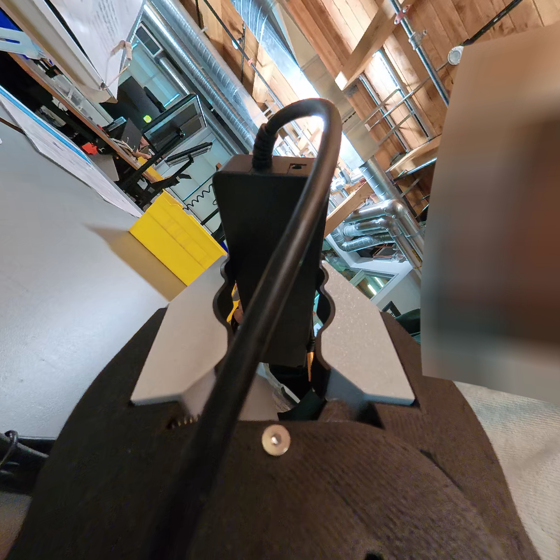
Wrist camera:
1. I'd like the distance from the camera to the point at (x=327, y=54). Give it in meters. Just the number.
2.96
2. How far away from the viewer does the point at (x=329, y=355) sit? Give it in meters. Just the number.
0.07
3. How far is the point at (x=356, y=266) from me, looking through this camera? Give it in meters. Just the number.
4.75
